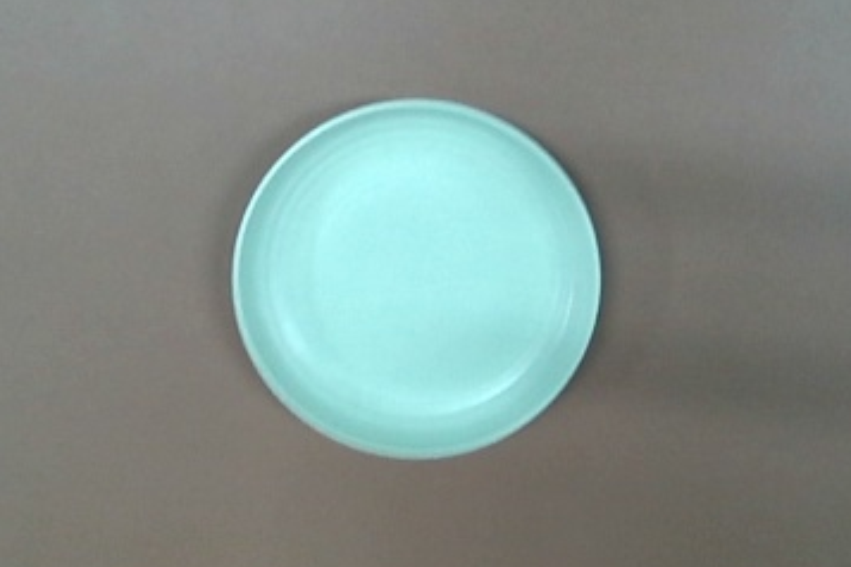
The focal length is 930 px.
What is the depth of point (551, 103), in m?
0.499
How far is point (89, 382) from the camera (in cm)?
54.9
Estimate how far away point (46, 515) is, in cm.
57.3
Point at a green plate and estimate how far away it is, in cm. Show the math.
Pixel: (418, 253)
Opposite edges: (234, 278), (599, 278)
Size in the image = 599 − 234 = 365 px
Physical size ≈ 19.8 cm
Distance = focal length × physical size / size in the image = 930 × 19.8 / 365 = 50.4 cm
